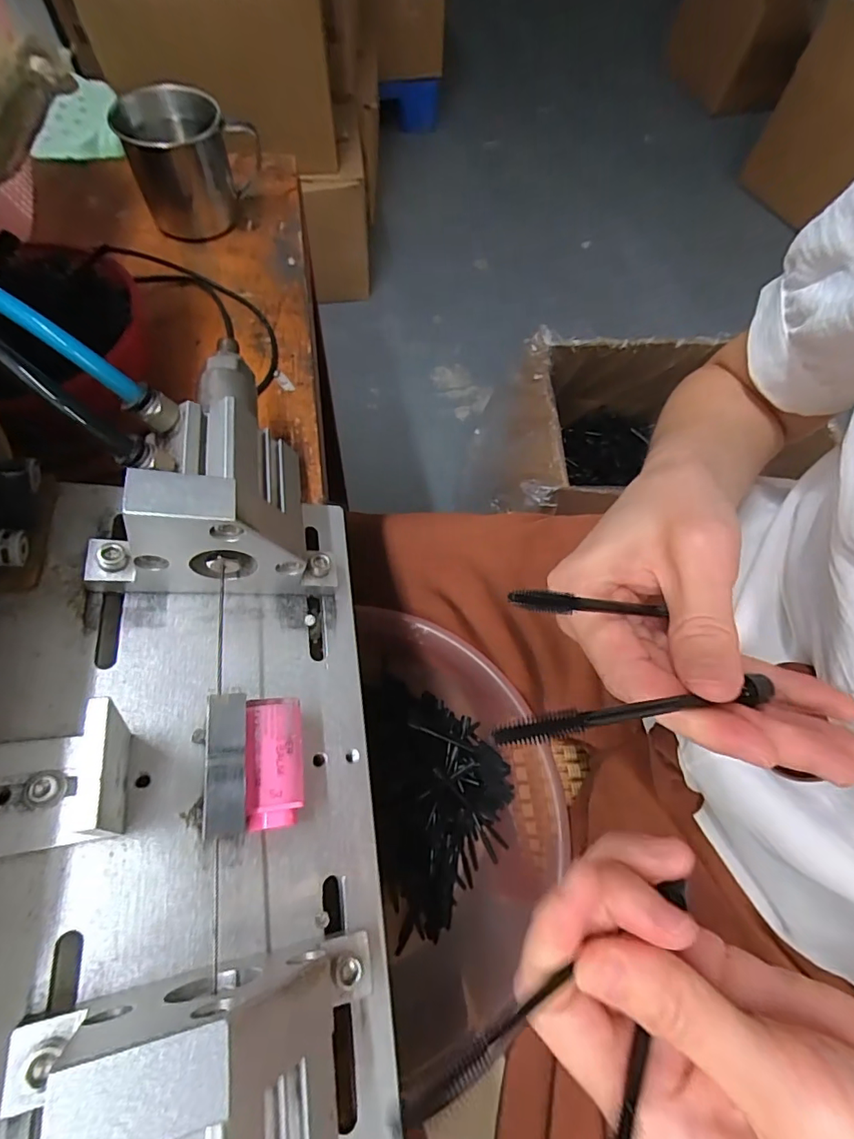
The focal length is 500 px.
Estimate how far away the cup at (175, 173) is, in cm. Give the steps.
Endpoints: (184, 85), (184, 242)
Physical size ≈ 11.9 cm
Size in pixels = 242 − 85 = 157 px
Distance from the camera = focal length × physical size ÷ size in pixels = 500 × 11.9 ÷ 157 = 37.9 cm
